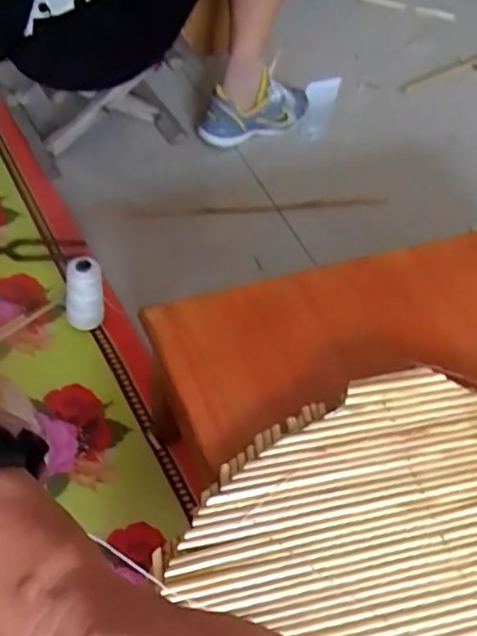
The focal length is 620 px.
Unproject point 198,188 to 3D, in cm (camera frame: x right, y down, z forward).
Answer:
(-7.4, -21.4, 111.2)

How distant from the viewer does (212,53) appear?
1337 mm

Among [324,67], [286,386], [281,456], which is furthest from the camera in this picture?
[324,67]

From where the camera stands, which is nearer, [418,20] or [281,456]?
[281,456]

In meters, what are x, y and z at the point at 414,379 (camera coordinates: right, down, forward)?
(0.160, 0.061, 0.599)

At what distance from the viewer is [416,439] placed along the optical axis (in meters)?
0.567

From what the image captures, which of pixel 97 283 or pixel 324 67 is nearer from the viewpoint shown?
pixel 97 283

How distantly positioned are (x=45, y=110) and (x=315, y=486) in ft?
2.809

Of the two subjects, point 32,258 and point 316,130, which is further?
point 316,130

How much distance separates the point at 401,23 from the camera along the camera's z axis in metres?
1.538

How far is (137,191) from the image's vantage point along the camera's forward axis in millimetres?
1118

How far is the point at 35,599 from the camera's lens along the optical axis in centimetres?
19.8

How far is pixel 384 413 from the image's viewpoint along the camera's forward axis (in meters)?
0.577

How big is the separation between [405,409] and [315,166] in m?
0.789

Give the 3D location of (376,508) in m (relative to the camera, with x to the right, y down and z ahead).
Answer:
(0.117, 0.163, 0.525)

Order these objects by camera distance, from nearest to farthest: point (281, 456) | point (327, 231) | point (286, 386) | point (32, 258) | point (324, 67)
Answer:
1. point (281, 456)
2. point (286, 386)
3. point (32, 258)
4. point (327, 231)
5. point (324, 67)

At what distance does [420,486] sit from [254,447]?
0.145 m

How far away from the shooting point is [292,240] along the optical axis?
1174 mm

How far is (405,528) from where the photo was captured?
518 mm

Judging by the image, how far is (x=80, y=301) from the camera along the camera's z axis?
2.717ft

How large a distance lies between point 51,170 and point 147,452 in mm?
519

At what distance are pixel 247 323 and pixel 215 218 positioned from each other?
0.502 meters
